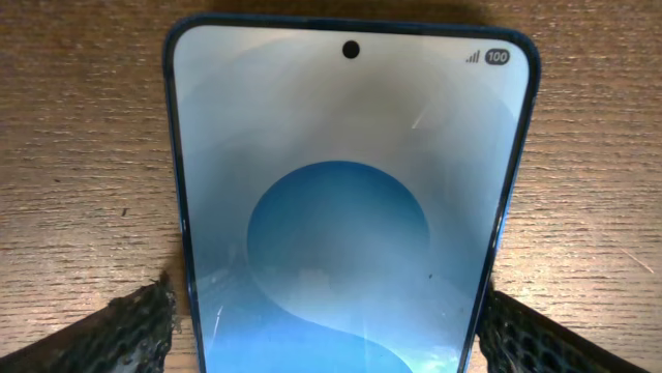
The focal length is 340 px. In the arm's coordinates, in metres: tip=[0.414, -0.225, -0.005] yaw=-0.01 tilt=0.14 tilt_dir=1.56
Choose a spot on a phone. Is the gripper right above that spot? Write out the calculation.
Phone: at (310, 228)
Spot straight below the gripper: (327, 306)
Offset right in the picture ≈ -0.004 m
Offset up in the picture ≈ 0.028 m
Picture right, in the arm's axes = (cos(yaw), sin(yaw)) = (cos(-0.01), sin(-0.01)) = (1.000, -0.010)
Picture up, in the arm's axes = (-sin(yaw), cos(yaw)) = (0.010, 1.000)
Move = offset right × picture right + offset up × picture up = -0.004 × (1.000, -0.010) + 0.028 × (0.010, 1.000) = (-0.004, 0.028) m
Target = tip + move = (0.414, -0.225) + (-0.004, 0.028) = (0.410, -0.197) m
Length of the move = √((-0.004)² + 0.028²) = 0.028 m
Lined up (within 0.02 m)? 0.028 ≥ 0.02, so no
